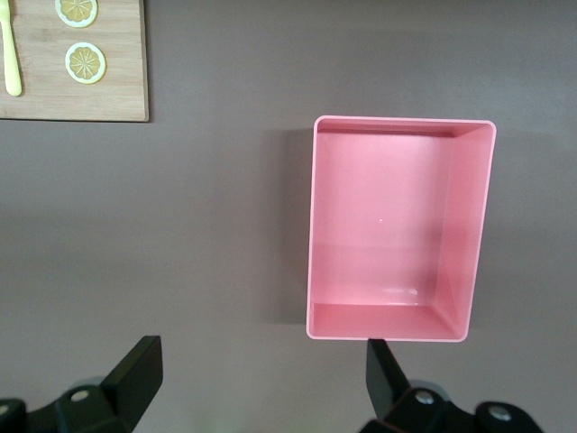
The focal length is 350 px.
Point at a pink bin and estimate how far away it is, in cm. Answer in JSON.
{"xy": [401, 184], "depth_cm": 57.1}
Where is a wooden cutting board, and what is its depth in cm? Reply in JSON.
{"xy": [52, 96], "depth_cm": 53.5}
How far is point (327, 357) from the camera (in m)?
0.634
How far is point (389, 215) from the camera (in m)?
0.581
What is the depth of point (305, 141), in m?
0.558
